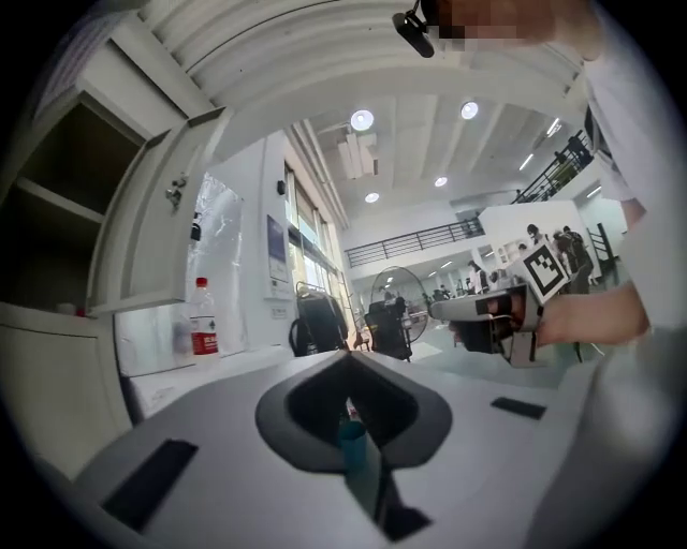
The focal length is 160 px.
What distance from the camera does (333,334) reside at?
1.734 metres

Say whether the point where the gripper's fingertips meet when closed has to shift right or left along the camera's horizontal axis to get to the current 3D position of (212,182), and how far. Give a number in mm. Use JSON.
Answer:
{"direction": "left", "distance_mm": 538}

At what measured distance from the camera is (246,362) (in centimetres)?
36.2

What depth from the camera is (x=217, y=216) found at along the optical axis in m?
0.505

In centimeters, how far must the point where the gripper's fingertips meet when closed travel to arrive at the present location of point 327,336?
168.8

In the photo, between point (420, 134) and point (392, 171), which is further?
point (392, 171)

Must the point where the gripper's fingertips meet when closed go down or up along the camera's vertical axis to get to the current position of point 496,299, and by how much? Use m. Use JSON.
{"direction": "up", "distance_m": 0.021}

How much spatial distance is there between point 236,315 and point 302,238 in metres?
2.697

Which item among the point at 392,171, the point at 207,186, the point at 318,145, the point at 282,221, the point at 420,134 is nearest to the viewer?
the point at 207,186

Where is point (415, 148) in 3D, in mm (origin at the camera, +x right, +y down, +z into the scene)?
(2109, -3793, 3978)

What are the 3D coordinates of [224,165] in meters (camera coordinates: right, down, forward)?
(-0.970, -0.864, 0.975)

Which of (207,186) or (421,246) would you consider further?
(421,246)

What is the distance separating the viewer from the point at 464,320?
0.564ft

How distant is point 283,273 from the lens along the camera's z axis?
1590 millimetres

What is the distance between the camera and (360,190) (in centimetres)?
542.1

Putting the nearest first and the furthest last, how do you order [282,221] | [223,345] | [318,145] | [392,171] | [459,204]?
[223,345] → [282,221] → [318,145] → [392,171] → [459,204]

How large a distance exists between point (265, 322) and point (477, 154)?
7350 mm

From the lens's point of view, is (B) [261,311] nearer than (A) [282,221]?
Yes

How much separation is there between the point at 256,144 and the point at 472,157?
21.407ft

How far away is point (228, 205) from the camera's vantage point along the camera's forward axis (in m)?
0.567

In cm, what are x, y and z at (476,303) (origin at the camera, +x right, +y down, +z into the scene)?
(15.9, 3.8, 16.7)

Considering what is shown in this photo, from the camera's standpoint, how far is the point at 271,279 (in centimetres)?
134.3

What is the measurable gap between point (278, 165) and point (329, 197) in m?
3.116

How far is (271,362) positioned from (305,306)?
127.2cm

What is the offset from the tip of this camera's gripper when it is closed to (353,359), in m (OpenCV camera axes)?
(-0.003, 0.001, -0.015)

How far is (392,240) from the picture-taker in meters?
6.065

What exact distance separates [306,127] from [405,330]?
13.705 feet
